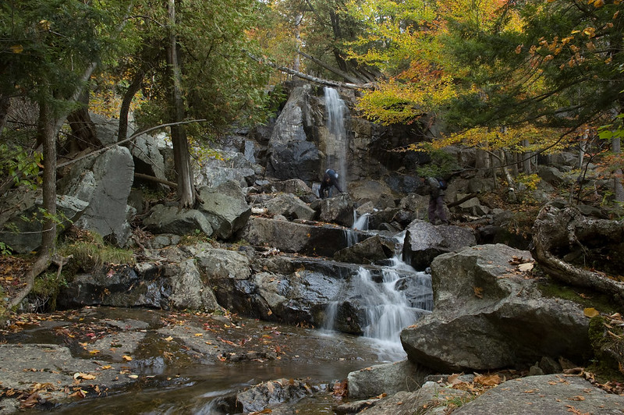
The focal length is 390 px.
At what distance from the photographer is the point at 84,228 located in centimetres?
820

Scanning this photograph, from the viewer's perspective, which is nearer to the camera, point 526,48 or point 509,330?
point 509,330

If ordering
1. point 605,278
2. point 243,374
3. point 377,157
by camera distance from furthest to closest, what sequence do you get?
point 377,157 > point 243,374 > point 605,278

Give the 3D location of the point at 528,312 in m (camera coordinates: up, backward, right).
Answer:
(-0.97, -3.63, 2.01)

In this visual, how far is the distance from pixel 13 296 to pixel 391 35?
14.1 meters

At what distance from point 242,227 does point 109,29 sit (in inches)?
274

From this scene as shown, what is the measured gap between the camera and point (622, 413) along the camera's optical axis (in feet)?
7.08

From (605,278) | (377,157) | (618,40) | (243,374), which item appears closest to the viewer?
(605,278)

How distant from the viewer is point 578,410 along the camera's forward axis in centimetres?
223

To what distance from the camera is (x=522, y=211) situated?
12.4 metres

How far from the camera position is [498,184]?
18.2m

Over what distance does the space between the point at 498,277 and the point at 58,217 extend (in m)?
7.28

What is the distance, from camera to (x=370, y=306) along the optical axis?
8609mm

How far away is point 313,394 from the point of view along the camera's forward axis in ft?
14.8

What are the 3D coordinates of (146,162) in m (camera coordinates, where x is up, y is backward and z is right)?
(1.31, -11.45, -4.85)

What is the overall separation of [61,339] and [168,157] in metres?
8.97

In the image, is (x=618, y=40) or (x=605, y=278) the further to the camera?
(x=618, y=40)

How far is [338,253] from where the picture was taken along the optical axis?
37.5ft

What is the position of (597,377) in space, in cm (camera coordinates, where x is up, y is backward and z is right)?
(-125, -288, 209)

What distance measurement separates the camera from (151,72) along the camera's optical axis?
11.0 meters

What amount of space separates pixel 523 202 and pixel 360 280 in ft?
31.5

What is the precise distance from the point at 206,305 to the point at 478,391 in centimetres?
618

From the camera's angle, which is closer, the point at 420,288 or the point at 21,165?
the point at 21,165
